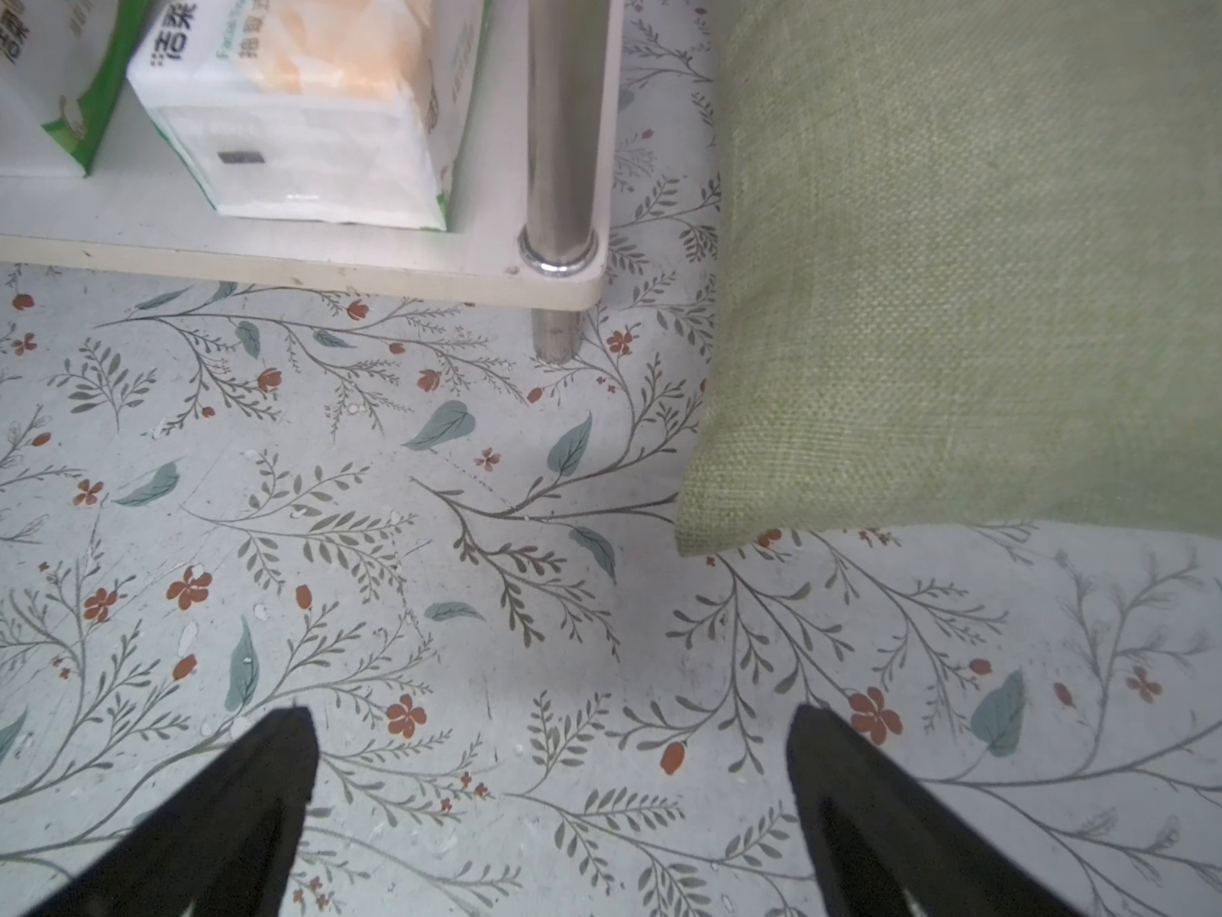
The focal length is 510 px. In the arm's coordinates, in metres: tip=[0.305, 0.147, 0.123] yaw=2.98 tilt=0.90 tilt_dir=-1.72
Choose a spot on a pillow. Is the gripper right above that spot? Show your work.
Pillow: at (1002, 329)
Going straight down, the gripper lands at: (558, 726)
Offset right in the picture ≈ 0.120 m
Offset up in the picture ≈ 0.091 m
Picture right, in the arm's axes = (cos(yaw), sin(yaw)) = (cos(2.98), sin(2.98)) = (-0.987, 0.161)
Picture up, in the arm's axes = (-sin(yaw), cos(yaw)) = (-0.161, -0.987)
Move = offset right × picture right + offset up × picture up = 0.120 × (-0.987, 0.161) + 0.091 × (-0.161, -0.987) = (-0.133, -0.070) m
New position = tip + move = (0.305, 0.147) + (-0.133, -0.070) = (0.172, 0.077) m
Distance to move = √((-0.133)² + (-0.070)²) = 0.150 m
Lined up (within 0.02 m)? 0.150 ≥ 0.02, so no
